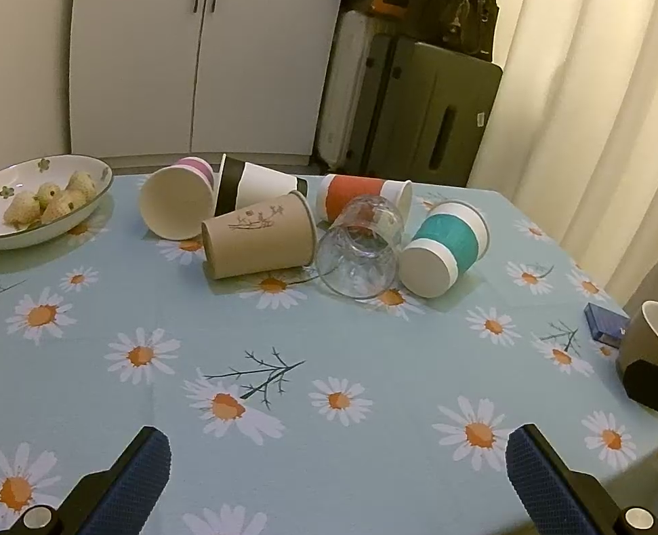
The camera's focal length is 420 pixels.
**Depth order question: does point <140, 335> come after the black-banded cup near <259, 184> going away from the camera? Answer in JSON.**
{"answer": false}

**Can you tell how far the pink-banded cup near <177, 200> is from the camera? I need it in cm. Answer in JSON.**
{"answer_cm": 37.9}

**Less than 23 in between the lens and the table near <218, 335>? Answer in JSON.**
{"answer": true}

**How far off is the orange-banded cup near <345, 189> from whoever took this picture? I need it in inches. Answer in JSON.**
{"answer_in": 17.1}

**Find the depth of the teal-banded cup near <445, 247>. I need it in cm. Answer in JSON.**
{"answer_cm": 36.3}

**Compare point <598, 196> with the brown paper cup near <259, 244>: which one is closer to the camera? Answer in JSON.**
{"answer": "brown paper cup near <259, 244>"}

